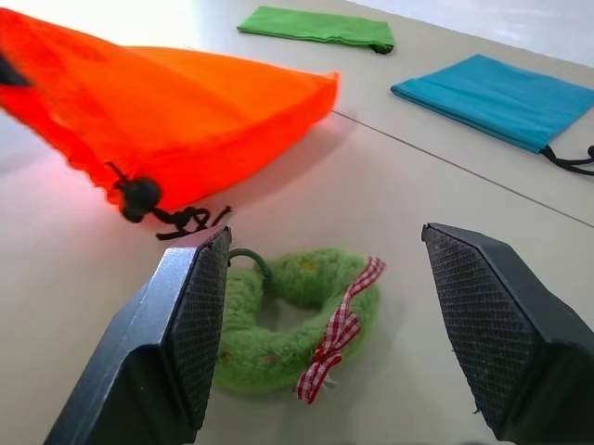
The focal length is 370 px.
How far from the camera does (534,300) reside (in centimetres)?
6.4

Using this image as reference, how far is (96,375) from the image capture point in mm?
55

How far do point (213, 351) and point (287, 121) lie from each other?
201 millimetres

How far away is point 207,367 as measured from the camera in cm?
7.5

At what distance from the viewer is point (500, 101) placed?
368mm

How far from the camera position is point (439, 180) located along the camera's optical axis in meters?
0.271

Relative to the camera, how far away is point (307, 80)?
0.906 feet

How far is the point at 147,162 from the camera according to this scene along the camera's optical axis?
172 millimetres

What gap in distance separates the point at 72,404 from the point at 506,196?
0.925ft

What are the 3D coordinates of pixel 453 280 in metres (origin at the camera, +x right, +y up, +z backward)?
(0.038, -0.014, -0.087)

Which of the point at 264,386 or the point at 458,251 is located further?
the point at 264,386

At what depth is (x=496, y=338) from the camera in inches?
2.69

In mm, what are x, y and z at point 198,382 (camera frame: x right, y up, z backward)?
(-18, -31, -70)

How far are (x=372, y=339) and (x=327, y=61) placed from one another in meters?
0.361

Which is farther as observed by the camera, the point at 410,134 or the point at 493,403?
the point at 410,134

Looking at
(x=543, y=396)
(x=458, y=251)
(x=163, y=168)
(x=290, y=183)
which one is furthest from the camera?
(x=290, y=183)

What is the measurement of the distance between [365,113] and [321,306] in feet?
0.753

